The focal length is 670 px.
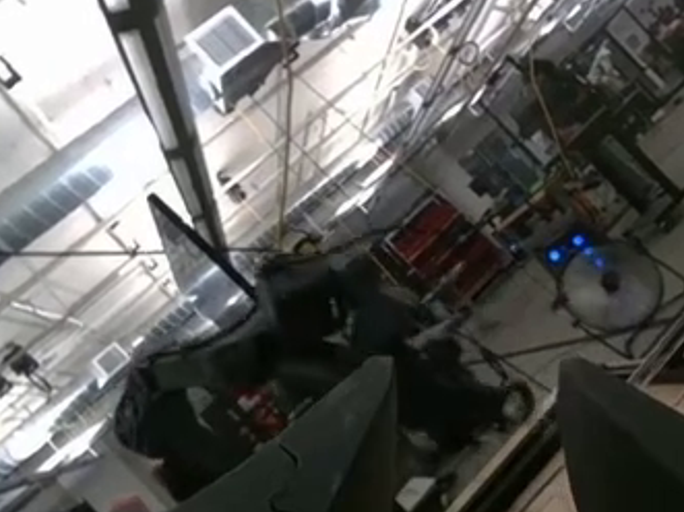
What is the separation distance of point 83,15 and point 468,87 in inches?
98.29

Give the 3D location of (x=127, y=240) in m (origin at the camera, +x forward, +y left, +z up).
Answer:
(4.529, 1.379, 0.098)

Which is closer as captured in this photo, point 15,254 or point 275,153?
point 15,254

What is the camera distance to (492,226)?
4.60 metres

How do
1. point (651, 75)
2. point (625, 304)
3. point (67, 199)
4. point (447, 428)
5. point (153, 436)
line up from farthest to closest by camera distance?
point (651, 75)
point (67, 199)
point (625, 304)
point (153, 436)
point (447, 428)

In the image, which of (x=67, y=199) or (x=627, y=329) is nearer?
(x=627, y=329)

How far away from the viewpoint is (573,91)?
449.8cm

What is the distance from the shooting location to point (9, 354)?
4509 millimetres

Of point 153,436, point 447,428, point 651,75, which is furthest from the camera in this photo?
point 651,75

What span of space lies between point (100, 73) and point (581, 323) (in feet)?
9.24

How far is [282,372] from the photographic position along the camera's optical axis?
583 millimetres

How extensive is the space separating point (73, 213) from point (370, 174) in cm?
193.2

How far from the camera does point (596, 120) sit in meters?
4.46

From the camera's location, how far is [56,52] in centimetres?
329.3

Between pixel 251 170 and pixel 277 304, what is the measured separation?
431.8 centimetres

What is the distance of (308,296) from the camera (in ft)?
1.86

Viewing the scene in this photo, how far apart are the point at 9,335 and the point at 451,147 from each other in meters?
3.15

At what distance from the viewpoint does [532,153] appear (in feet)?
14.95

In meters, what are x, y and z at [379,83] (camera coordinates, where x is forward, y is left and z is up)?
(4.749, -0.273, 1.214)

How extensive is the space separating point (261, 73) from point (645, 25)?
2.61m

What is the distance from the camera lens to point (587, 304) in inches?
136.37

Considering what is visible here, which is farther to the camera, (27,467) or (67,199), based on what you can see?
(27,467)

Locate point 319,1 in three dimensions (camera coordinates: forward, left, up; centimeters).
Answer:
(413.6, 12.7, 155.0)
